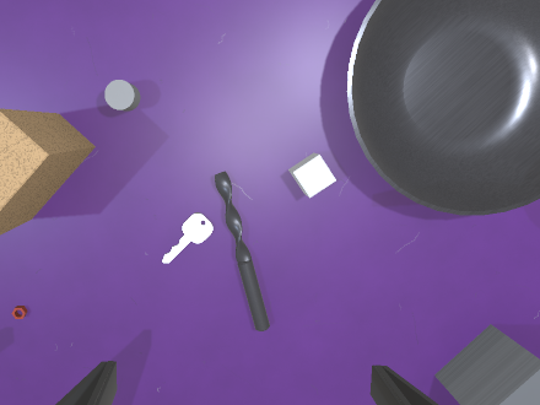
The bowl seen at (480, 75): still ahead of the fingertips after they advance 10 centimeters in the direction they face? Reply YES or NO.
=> YES
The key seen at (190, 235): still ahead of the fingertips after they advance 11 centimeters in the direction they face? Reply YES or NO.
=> YES
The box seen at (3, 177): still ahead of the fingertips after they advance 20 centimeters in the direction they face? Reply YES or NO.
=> NO
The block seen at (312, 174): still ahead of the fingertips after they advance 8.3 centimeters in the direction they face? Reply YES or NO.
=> YES
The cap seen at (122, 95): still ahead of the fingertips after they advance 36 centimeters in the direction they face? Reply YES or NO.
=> NO
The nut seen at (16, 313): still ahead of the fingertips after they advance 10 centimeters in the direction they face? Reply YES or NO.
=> YES
